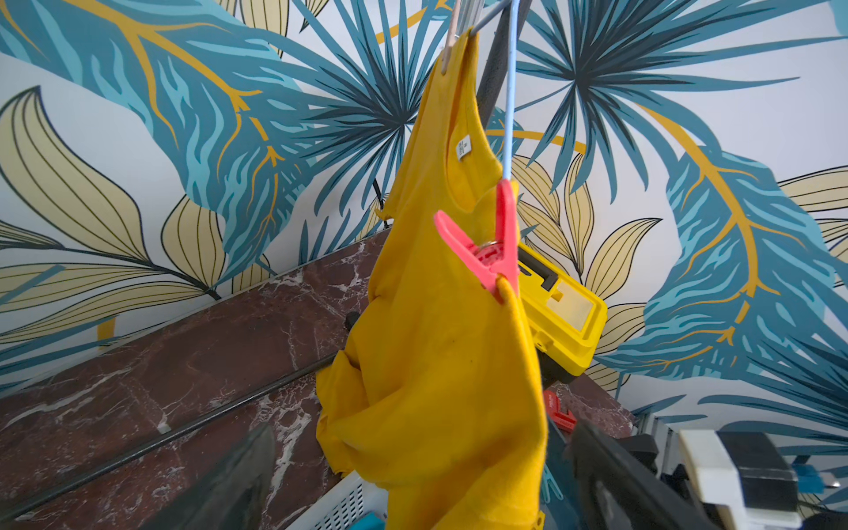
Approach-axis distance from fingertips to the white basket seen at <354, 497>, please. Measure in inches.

5.2 inches forward.

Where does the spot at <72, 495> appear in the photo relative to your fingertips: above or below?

In the photo, the spot at <72, 495> is below the fingertips.

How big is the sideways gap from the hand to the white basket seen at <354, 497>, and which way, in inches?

3.2 inches left or so.

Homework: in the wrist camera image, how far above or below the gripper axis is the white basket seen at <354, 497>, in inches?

A correction of 11.8 inches down.

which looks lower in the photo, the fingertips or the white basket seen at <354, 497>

The white basket seen at <354, 497> is lower in the photo.

